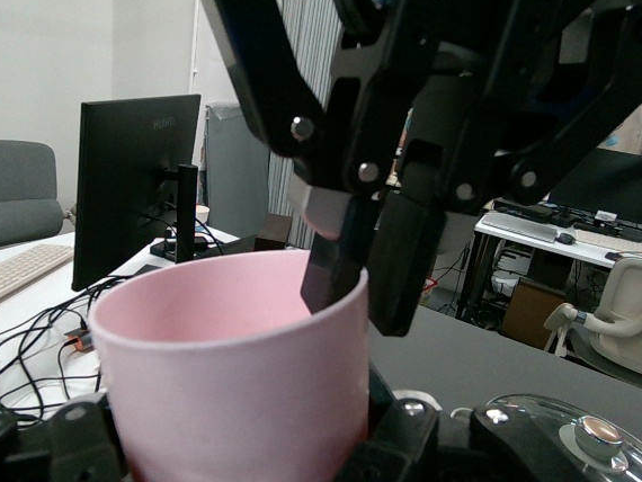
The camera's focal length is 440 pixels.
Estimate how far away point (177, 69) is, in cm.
224.5
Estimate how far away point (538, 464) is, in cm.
8.9
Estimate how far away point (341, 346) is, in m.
0.097
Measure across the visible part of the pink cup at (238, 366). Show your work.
Physical size ≈ 6.2 cm
Edges: (103, 366), (367, 366)
Size in the image = 367 − 103 = 264 px
